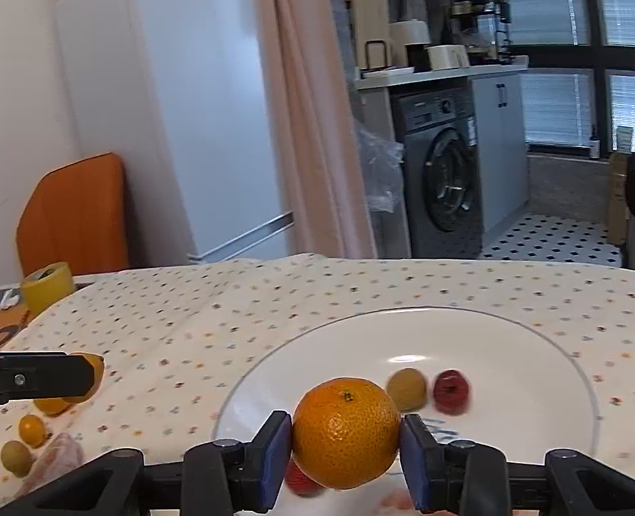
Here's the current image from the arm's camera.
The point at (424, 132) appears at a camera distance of 1.71m.
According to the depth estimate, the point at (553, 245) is 2.15m from the camera.
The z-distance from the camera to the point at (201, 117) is 1.07m.
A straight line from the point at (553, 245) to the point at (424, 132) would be 0.98m long.
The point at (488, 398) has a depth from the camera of 0.26m.
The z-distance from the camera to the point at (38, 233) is 1.23m.
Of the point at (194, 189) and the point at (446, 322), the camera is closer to the point at (446, 322).
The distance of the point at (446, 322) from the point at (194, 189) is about 0.88m.
